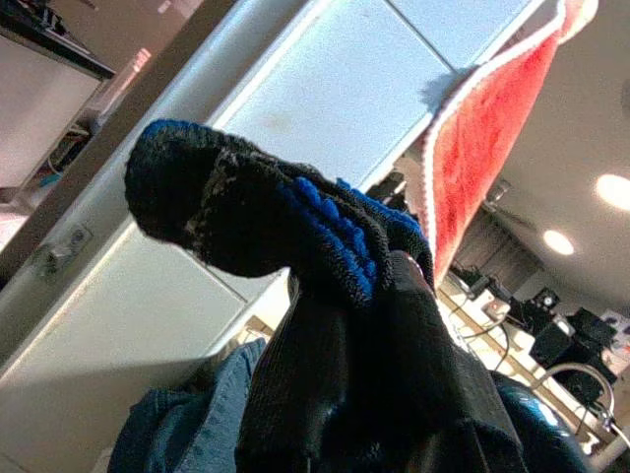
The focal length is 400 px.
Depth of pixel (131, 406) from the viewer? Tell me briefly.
Seen from the camera, pixel (131, 406) lies at a depth of 341 mm.

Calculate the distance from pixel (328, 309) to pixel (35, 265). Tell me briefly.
Straight-line distance, pixel (328, 309) to pixel (35, 265): 349 mm.

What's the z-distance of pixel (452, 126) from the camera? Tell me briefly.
In this image, the depth of pixel (452, 126) is roughly 377 mm.

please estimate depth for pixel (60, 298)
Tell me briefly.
Pixel (60, 298) lies at roughly 333 mm from the camera.

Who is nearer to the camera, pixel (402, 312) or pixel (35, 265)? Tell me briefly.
For pixel (402, 312) versus pixel (35, 265), closer to the camera is pixel (402, 312).

